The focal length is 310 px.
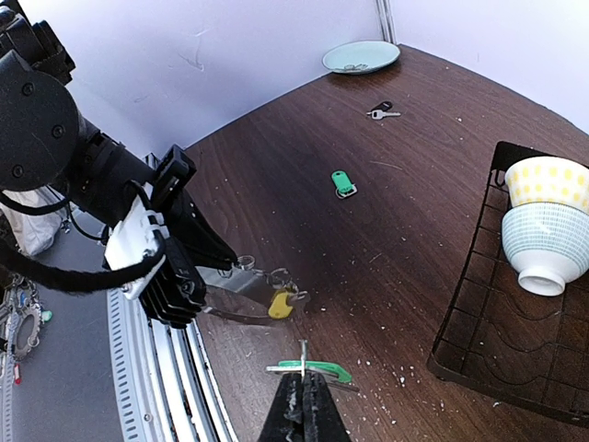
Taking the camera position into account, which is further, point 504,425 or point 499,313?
point 499,313

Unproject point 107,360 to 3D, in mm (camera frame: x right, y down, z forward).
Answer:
(-288, 213, 376)

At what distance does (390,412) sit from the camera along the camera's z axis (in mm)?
255

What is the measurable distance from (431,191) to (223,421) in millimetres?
392

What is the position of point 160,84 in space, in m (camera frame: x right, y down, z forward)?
(-0.319, -0.310, 0.630)

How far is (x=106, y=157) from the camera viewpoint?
182 millimetres

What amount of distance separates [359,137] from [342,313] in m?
0.310

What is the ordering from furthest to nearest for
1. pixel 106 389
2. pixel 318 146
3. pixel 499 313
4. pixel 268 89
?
pixel 268 89 > pixel 318 146 > pixel 106 389 > pixel 499 313

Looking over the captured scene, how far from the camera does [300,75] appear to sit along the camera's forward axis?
0.768m

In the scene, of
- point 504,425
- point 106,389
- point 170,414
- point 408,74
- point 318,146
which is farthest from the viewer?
point 408,74

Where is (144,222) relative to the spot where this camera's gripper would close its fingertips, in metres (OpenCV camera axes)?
(-0.090, -0.053, 0.073)

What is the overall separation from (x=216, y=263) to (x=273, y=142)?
381 millimetres

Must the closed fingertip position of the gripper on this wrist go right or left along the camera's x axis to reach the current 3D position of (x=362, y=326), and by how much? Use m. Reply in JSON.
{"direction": "right", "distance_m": 0.067}

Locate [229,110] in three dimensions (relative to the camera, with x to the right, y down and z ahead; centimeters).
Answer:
(-17.5, -27.2, 74.9)

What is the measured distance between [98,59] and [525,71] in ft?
2.875

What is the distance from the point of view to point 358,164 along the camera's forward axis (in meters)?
0.481

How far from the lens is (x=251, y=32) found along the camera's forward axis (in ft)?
2.113

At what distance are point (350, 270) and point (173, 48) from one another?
60.1 centimetres

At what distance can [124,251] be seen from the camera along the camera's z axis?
171mm

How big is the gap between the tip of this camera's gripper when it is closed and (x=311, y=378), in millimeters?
10

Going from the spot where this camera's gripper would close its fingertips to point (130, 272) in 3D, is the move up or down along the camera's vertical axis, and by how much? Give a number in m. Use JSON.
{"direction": "up", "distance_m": 0.029}

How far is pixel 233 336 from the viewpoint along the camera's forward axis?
0.358 metres

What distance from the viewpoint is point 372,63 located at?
67.7cm

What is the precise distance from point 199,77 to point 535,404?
31.78 inches

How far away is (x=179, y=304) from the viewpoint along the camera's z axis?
0.497ft

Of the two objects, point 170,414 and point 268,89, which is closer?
point 170,414
